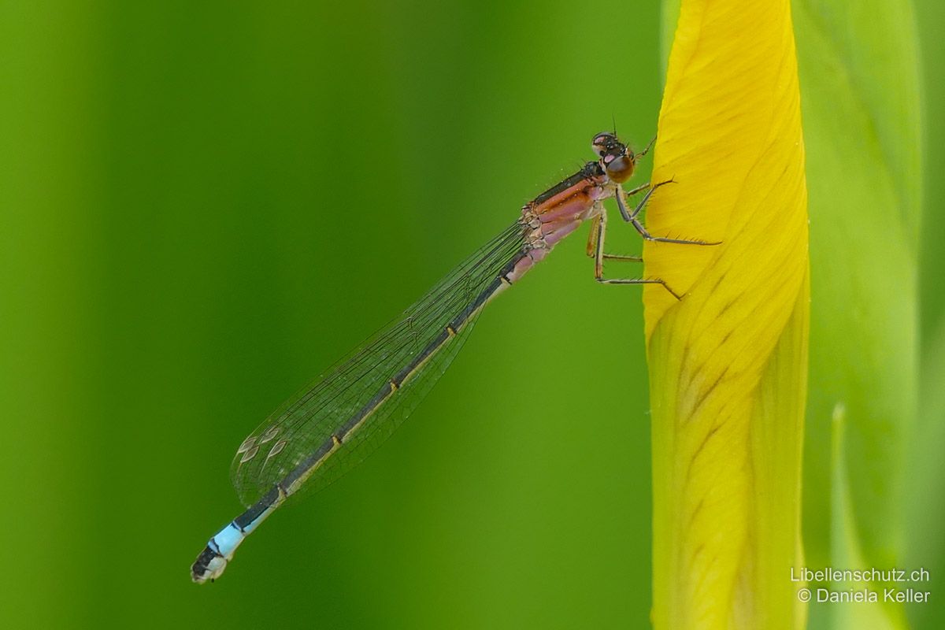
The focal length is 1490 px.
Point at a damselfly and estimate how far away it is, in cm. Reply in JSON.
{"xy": [417, 352], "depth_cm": 8.0}
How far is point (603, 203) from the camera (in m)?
0.07
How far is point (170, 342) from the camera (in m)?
0.05
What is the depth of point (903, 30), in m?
0.05
